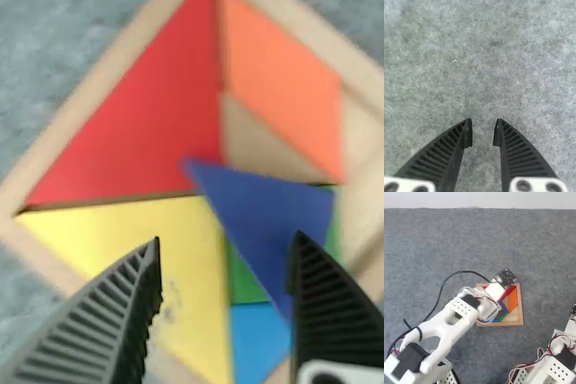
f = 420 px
For the log: distance between the dark blue triangle located at <263, 212> and the red triangle located at <142, 114>? Answer in a sentence.
Answer: The straight-line distance between the dark blue triangle located at <263, 212> and the red triangle located at <142, 114> is 5.0 centimeters.
What's the camera depth reading for the yellow triangle located at <189, 264>? Answer in a sentence.
Answer: The yellow triangle located at <189, 264> sits 13.9 centimeters from the camera.
If I'm looking through this camera, how far away is the red triangle located at <142, 114>? Answer in a sentence.
Answer: In this image, the depth of the red triangle located at <142, 114> is roughly 13.8 centimeters.
How far is the dark blue triangle located at <263, 212> from where the picture was taken? Answer in a sentence.
Answer: The dark blue triangle located at <263, 212> is at a depth of 13.2 centimeters.
How far into the scene is the square wooden tray located at <10, 221>, counting from the camera? Answer in a sentence.
Answer: From where the picture was taken, the square wooden tray located at <10, 221> is about 14.4 centimeters away.
Which has the lower depth value, point <22, 175> or point <92, 293>? Answer in a sentence.
Answer: Measured from the camera, the closer of point <22, 175> and point <92, 293> is point <92, 293>.
What distance separates the square wooden tray located at <10, 221> from the yellow triangle located at <189, 264>? Answer in a sentence.
Answer: Going straight from the square wooden tray located at <10, 221> to the yellow triangle located at <189, 264> covers 6.2 centimeters.
Quick one: point <118, 279> nearer the lens than point <201, 197>? Yes or no?
Answer: Yes.
